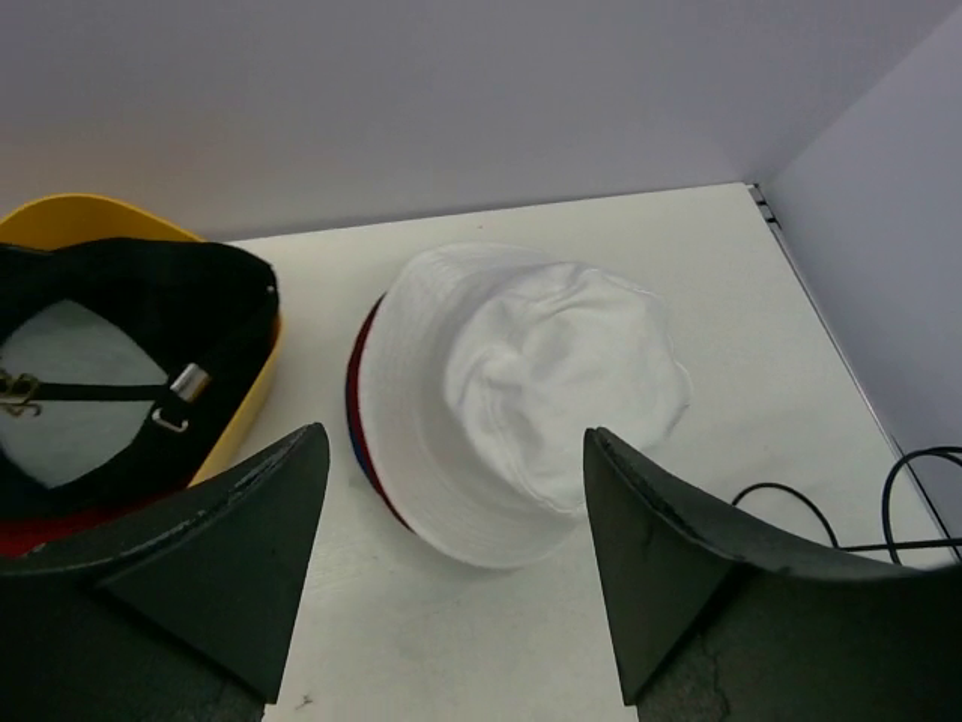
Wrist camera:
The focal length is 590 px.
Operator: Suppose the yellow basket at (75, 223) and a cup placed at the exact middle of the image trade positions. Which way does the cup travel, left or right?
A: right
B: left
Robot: B
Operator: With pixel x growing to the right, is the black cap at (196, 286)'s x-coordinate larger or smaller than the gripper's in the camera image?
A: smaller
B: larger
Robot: A
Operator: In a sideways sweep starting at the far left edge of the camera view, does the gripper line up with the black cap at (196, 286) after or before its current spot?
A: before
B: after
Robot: A
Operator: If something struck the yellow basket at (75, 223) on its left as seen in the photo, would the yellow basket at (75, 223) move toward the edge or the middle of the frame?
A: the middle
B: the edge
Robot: A
